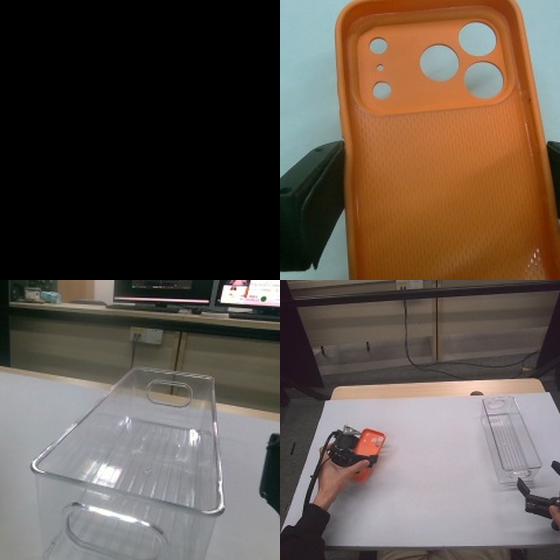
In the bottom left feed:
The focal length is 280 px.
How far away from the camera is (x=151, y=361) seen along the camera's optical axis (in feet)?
5.190

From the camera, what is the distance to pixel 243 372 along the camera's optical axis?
5.002ft

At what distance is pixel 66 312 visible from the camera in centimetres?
122.1

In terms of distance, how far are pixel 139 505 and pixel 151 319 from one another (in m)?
1.112

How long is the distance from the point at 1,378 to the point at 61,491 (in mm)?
445

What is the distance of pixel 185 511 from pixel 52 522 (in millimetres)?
76

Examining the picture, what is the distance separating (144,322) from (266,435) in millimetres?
887

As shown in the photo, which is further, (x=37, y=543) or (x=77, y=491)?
(x=37, y=543)

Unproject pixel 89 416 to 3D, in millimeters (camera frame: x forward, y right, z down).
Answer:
(220, -41, -3)

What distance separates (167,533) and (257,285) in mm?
1799

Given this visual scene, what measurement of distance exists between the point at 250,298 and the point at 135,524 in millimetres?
1795

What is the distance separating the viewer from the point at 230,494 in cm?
27.0

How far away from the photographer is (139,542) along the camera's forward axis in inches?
5.62

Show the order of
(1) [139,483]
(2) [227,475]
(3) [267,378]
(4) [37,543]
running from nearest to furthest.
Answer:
(4) [37,543], (1) [139,483], (2) [227,475], (3) [267,378]

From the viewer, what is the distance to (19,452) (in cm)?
28.4

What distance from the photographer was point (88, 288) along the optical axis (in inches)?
160.08

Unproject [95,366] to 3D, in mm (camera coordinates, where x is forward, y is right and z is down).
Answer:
(1652, -268, -318)

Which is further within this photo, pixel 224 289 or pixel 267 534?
pixel 224 289

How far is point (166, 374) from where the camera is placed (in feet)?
1.199

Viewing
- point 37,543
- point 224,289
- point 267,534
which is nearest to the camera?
point 37,543

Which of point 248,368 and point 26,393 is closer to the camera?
point 26,393

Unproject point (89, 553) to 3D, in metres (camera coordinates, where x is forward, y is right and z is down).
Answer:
(0.156, -0.029, 0.076)

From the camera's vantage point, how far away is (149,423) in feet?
1.258
